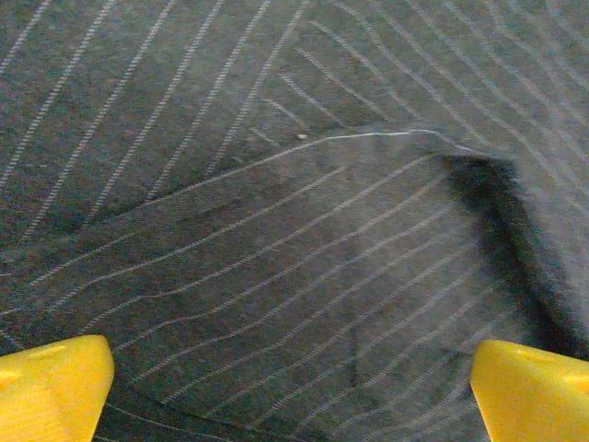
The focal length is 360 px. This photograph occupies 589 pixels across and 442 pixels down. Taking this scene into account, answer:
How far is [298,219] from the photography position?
136 millimetres

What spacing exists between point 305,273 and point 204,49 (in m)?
0.09

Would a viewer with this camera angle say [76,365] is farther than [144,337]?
No

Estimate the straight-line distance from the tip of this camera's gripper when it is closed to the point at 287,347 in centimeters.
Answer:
4.7

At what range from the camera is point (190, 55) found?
0.12 metres

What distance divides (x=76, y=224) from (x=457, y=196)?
14.8 cm

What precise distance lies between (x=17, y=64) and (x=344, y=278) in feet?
0.42

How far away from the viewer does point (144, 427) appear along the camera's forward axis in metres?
0.12

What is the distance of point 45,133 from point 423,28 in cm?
14.3

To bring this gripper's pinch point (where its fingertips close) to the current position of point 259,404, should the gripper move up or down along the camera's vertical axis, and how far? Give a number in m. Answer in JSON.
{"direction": "down", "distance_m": 0.035}

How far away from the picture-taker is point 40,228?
4.24 inches

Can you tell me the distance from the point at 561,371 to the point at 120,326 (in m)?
0.12

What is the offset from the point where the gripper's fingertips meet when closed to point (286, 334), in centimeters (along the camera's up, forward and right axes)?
(-0.8, 4.5, -0.1)

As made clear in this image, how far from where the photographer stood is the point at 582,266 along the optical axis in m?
0.18

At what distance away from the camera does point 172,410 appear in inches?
4.96

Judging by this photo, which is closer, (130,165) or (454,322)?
(130,165)

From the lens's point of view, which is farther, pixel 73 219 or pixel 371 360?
pixel 371 360

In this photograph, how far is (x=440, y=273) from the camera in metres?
0.16

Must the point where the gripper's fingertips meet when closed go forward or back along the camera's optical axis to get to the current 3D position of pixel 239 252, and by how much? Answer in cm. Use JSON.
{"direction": "forward", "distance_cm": 3.6}

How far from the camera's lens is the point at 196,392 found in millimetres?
128

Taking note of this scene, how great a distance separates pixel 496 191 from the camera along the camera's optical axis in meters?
0.16

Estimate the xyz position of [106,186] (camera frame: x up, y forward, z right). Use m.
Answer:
(0.012, 0.113, -0.057)

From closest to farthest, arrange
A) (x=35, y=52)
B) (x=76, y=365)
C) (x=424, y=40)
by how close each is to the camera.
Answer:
(x=76, y=365) → (x=35, y=52) → (x=424, y=40)

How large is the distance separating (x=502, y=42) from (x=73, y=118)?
176 millimetres

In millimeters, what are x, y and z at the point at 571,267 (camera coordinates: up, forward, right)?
(-22, 179, 141)

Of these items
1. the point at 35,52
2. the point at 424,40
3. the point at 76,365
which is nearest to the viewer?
the point at 76,365

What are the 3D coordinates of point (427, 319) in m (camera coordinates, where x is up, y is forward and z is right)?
(-0.043, 0.161, 0.062)
